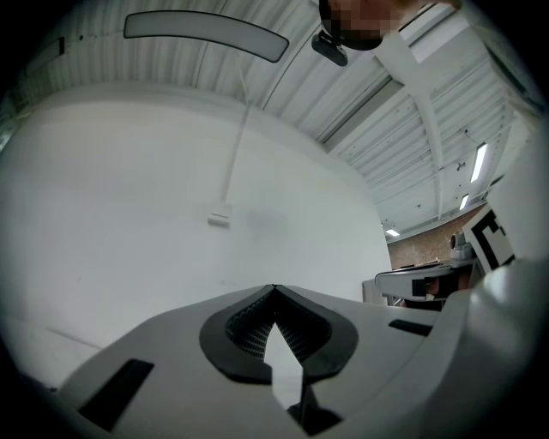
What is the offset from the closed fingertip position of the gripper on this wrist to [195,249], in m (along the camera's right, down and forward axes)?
(-0.299, 0.056, 0.310)

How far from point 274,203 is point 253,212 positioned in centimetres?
13.5

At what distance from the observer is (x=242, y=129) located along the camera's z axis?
2.652 feet

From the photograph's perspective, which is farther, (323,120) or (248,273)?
(323,120)

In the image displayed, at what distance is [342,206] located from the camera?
1065 millimetres

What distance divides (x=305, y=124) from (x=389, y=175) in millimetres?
1758

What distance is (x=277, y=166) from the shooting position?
82.1 cm

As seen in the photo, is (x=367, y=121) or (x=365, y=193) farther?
(x=365, y=193)

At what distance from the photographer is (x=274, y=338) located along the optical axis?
15.74 inches

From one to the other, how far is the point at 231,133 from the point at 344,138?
1171mm

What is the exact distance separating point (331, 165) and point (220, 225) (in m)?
1.32

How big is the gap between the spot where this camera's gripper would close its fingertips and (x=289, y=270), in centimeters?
49.9

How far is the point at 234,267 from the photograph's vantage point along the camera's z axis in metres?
0.47

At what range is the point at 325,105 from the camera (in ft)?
3.37

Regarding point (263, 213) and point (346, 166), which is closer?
point (263, 213)

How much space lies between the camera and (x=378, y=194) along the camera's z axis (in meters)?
2.26

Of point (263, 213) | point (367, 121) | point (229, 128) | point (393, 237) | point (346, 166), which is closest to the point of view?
point (263, 213)

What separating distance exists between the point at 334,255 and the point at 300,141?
1.10 metres

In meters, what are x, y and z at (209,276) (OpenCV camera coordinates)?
(-0.233, 0.201, 0.410)

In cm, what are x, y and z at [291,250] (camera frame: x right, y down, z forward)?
(7.7, 15.1, 62.0)

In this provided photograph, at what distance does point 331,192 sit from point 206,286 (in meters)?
1.09

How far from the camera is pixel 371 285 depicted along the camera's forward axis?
0.73 metres

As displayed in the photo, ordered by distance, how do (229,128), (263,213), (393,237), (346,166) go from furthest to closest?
1. (393,237)
2. (346,166)
3. (229,128)
4. (263,213)

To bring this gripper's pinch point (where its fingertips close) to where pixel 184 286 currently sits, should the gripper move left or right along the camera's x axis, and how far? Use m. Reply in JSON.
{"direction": "left", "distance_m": 0.312}

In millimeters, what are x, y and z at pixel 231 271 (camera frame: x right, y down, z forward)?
(-166, 194, 454)

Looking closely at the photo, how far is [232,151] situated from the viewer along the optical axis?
686 mm

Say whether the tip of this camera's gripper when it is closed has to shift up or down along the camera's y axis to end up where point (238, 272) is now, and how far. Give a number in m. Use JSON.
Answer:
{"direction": "down", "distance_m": 0.147}
